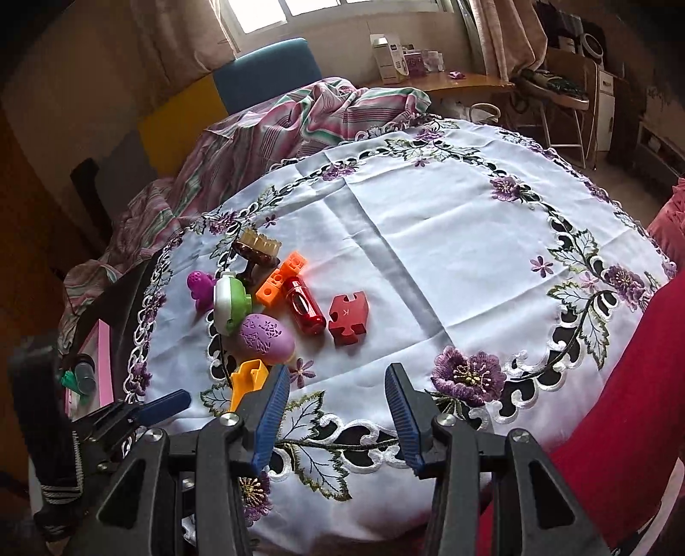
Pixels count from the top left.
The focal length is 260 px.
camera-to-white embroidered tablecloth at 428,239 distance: 27.9 centimetres
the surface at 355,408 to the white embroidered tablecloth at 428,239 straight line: 19.7 centimetres
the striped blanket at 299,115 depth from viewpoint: 54.1 centimetres
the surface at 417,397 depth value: 9.1 centimetres
